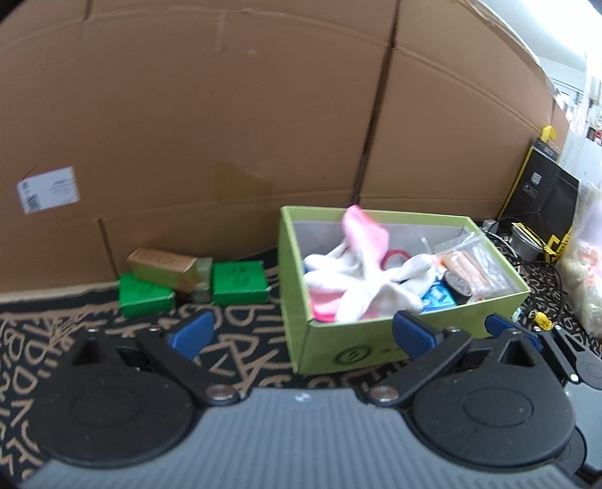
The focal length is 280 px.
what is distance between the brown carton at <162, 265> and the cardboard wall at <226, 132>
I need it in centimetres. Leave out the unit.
15.2
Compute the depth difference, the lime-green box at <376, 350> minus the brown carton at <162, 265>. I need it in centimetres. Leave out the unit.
-4.4
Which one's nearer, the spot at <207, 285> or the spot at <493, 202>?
spot at <207, 285>
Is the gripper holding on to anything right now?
No, it doesn't appear to be holding anything
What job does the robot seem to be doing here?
Probably sorting or packing items in a box
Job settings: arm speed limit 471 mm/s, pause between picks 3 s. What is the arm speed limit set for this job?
471 mm/s
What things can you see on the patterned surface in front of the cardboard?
An open green box of mixed items, small green blocks, a brown block
